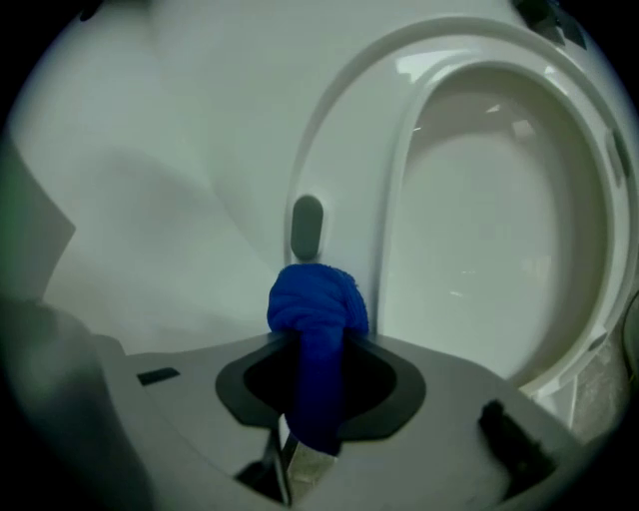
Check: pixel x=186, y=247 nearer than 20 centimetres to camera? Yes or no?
no

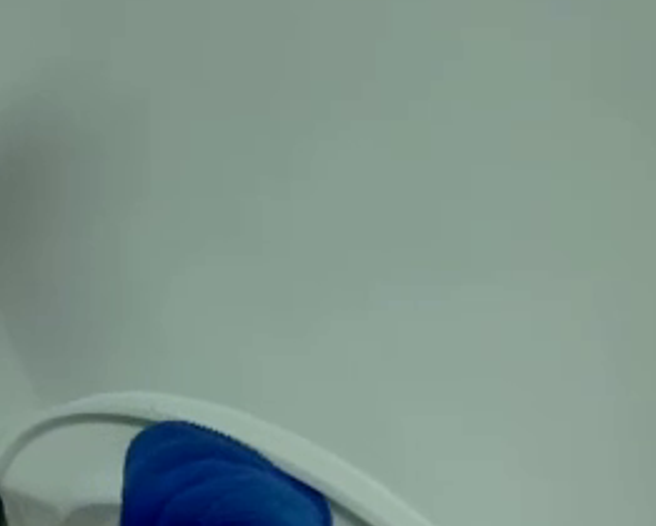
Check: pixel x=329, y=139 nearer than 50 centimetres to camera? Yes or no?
yes

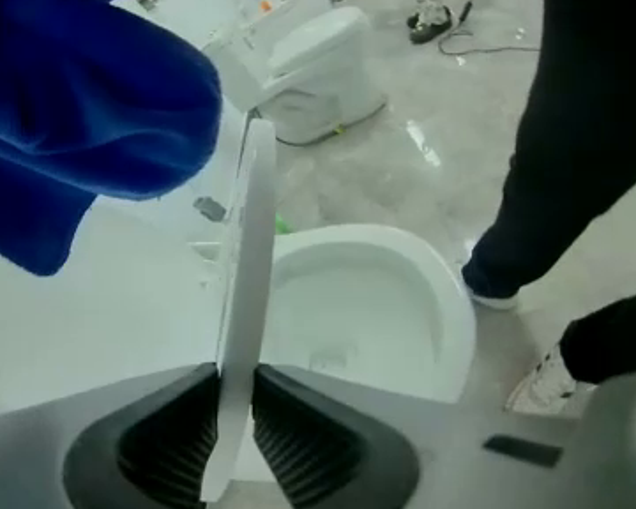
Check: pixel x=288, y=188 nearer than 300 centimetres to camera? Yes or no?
yes

